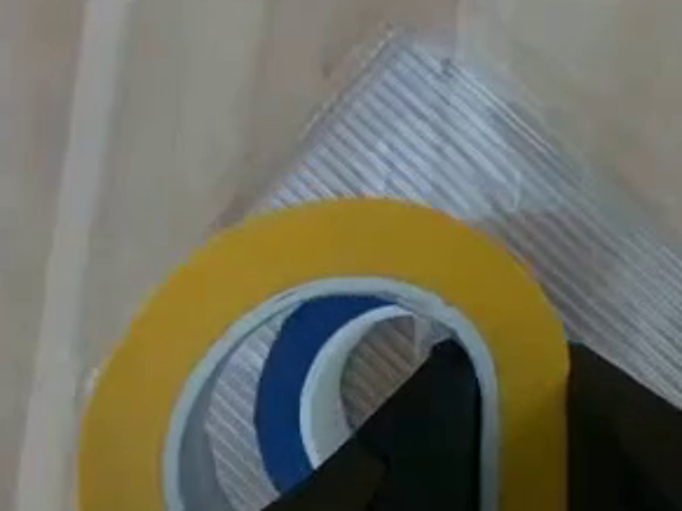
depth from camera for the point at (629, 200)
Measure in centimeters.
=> 16.9 cm
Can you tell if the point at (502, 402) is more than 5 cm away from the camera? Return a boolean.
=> true
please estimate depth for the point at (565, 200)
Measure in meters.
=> 0.172 m
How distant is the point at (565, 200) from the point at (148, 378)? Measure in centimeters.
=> 11.2 cm
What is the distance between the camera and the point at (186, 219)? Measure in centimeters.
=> 19.3 cm
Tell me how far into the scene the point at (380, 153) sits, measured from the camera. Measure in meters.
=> 0.182 m
